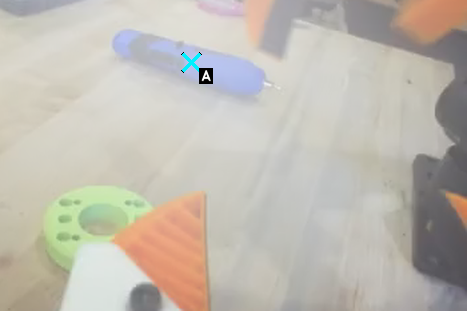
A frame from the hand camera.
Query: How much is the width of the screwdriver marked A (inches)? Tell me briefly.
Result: My estimate is 1.8in.
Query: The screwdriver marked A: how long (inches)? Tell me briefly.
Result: It measures roughly 8.2in.
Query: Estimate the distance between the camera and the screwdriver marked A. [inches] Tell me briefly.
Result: 24.0in.
